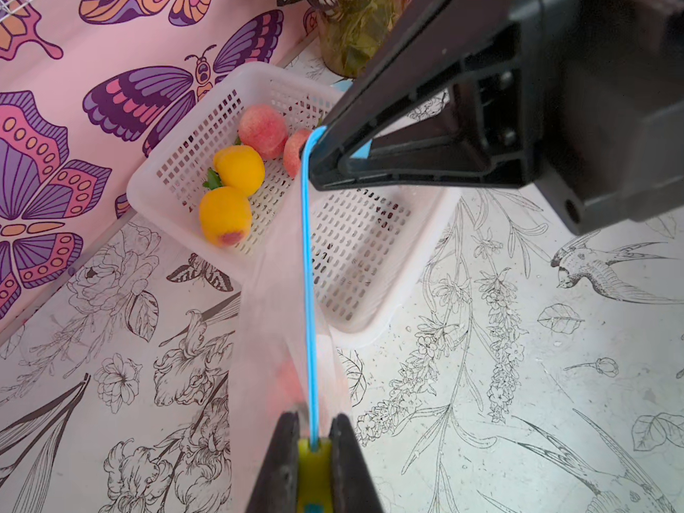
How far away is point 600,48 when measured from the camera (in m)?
0.088

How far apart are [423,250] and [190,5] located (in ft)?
1.489

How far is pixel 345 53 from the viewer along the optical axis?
60.4cm

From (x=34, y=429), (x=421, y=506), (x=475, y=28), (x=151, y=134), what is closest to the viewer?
(x=475, y=28)

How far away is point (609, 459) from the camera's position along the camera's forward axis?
38.0 centimetres

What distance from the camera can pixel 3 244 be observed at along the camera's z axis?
0.416 meters

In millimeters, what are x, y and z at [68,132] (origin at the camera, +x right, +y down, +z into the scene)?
(-348, -148, 415)

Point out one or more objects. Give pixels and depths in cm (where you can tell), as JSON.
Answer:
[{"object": "yellow slider", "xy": [313, 470], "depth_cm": 8.4}, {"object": "blue zipper", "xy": [307, 280]}]

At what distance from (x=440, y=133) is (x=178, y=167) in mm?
411

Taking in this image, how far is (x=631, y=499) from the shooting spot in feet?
1.206

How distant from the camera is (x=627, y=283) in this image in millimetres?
450

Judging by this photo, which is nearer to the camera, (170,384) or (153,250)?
(170,384)

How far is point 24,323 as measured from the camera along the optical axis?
1.487ft

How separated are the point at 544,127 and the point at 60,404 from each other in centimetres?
54.3

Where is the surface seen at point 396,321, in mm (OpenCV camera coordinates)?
(63, 73, 441)

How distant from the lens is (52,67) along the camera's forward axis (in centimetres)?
36.7

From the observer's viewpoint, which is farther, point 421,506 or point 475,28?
point 421,506

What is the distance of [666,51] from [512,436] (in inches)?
15.53
